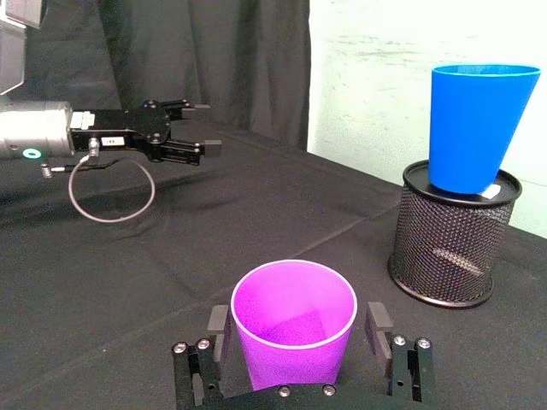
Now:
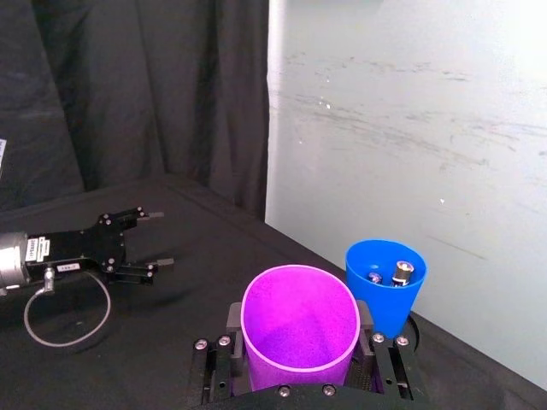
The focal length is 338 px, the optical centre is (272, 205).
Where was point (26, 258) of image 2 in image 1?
[71, 126]
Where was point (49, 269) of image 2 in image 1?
[93, 139]
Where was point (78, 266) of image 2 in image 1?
[122, 142]
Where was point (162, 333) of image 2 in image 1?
[208, 227]
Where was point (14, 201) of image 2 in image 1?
hidden
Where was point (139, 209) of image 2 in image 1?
[184, 101]
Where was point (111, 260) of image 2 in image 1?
[156, 134]
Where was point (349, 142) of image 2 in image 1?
[398, 79]
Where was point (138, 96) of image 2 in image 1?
[179, 35]
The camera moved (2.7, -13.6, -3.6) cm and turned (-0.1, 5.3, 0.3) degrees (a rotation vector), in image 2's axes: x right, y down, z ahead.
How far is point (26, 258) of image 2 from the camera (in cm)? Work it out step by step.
In image 1: (71, 126)
Lens distortion: small
Without the rotation = (71, 126) rotated by (0.1, -5.3, -0.3) degrees = (26, 122)
Parallax in y = 122 − 258 = -136 px
Pixels from centre = 122 − 205 = -83 px
Depth = (focal length × move down − pixels from centre × move ahead) ÷ parallax = (338 × (-13.6) − (-83) × (-3.6)) ÷ (-136) = (-4596.8 − 298.8) ÷ (-136) = -4895.6 ÷ (-136) = 36.0 cm
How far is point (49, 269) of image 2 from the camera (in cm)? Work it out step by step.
In image 1: (93, 139)
Lens distortion: small
Without the rotation = (93, 139) rotated by (0.1, -5.3, -0.3) degrees = (50, 136)
Parallax in y = 136 − 269 = -133 px
Pixels from centre = 136 − 205 = -69 px
Depth = (focal length × move down − pixels from centre × move ahead) ÷ parallax = (338 × (-13.6) − (-69) × (-3.6)) ÷ (-133) = (-4596.8 − 248.4) ÷ (-133) = -4845.2 ÷ (-133) = 36.4 cm
